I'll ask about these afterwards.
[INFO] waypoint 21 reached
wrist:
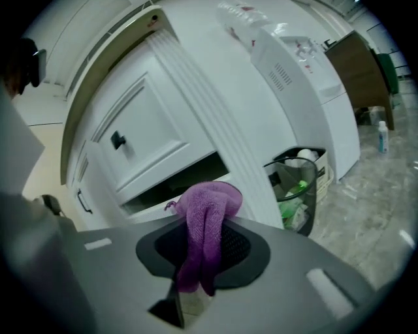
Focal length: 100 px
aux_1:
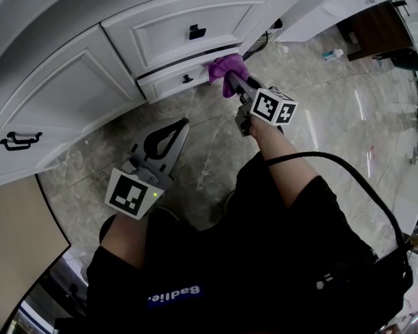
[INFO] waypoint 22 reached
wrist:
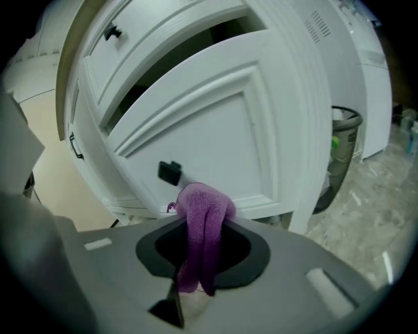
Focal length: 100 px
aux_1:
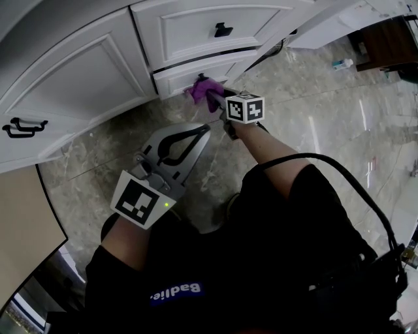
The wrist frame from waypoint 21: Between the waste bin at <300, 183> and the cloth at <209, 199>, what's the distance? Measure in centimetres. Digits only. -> 40.5
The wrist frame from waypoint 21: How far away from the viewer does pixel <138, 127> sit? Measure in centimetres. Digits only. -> 15.1
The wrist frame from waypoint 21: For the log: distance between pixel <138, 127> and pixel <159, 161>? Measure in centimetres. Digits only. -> 7.7
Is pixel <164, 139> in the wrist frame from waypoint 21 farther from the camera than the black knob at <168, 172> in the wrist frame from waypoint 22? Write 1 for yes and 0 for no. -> 1
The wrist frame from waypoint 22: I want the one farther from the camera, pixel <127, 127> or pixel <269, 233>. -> pixel <127, 127>
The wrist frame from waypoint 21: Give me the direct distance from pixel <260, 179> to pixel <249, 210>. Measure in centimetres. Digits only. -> 6.2
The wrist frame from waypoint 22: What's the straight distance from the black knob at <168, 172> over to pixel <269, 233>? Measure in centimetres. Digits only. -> 13.0
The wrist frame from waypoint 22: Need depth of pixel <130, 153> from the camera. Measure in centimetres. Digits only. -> 14.7
